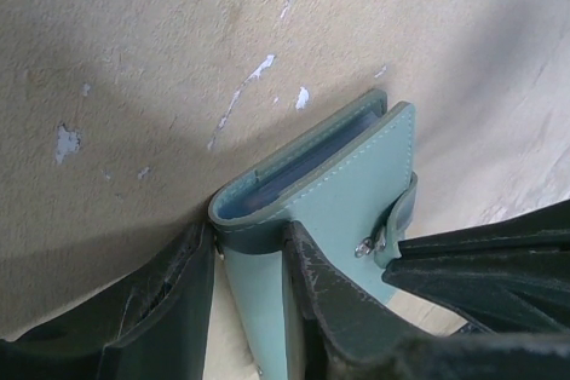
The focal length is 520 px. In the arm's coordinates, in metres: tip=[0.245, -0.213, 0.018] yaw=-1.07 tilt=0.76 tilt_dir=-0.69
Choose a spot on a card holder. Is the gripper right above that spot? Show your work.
Card holder: pixel (335, 183)
Going straight down, the gripper lands at: (246, 233)
Offset right in the picture ≈ 0.029 m
Offset up in the picture ≈ 0.008 m
Picture right, in the arm's axes = (cos(yaw), sin(yaw)) = (cos(-1.07), sin(-1.07)) = (0.480, -0.877)
Picture up, in the arm's axes = (-sin(yaw), cos(yaw)) = (0.877, 0.480)
Move = offset right · picture right + offset up · picture up = 0.029 · (0.480, -0.877) + 0.008 · (0.877, 0.480) = (0.021, -0.022) m
Goal = tip + move = (0.245, -0.213) + (0.021, -0.022) = (0.266, -0.235) m
Length of the move = √(0.021² + (-0.022)²) = 0.030 m
Lined up (within 0.02 m)? 0.030 ≥ 0.02, so no
